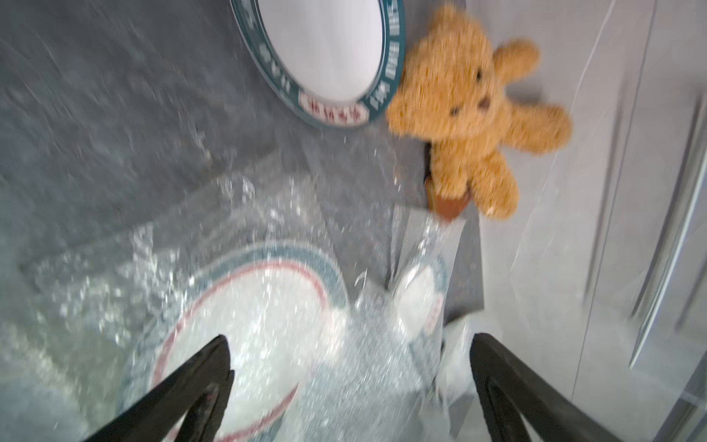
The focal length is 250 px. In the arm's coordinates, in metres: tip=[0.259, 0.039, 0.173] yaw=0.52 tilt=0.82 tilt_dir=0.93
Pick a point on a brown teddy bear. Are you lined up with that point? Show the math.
Brown teddy bear: at (450, 105)
Going straight down, the gripper lands at: (219, 257)
Offset right in the picture ≈ 0.229 m
Offset up in the picture ≈ 0.133 m
Picture right, in the arm's axes = (cos(yaw), sin(yaw)) = (cos(0.52), sin(0.52)) = (0.868, 0.497)
Picture up, in the arm's axes = (-sin(yaw), cos(yaw)) = (-0.497, 0.868)
Move = offset right * picture right + offset up * picture up = 0.229 * (0.868, 0.497) + 0.133 * (-0.497, 0.868) = (0.133, 0.229) m
New position = tip + move = (0.259, 0.039) + (0.133, 0.229) = (0.392, 0.268) m
Distance to move = sqrt(0.133^2 + 0.229^2) = 0.265 m
Lined up (within 0.02 m)? 0.265 >= 0.02, so no
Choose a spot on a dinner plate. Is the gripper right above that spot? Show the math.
Dinner plate: at (327, 48)
Going straight down, the gripper lands at: (219, 257)
Offset right in the picture ≈ 0.105 m
Offset up in the picture ≈ 0.171 m
Picture right, in the arm's axes = (cos(yaw), sin(yaw)) = (cos(0.52), sin(0.52)) = (0.868, 0.497)
Picture up, in the arm's axes = (-sin(yaw), cos(yaw)) = (-0.497, 0.868)
Move = offset right * picture right + offset up * picture up = 0.105 * (0.868, 0.497) + 0.171 * (-0.497, 0.868) = (0.006, 0.201) m
New position = tip + move = (0.259, 0.039) + (0.006, 0.201) = (0.265, 0.240) m
Distance to move = sqrt(0.006^2 + 0.201^2) = 0.201 m
Lined up (within 0.02 m)? 0.201 >= 0.02, so no
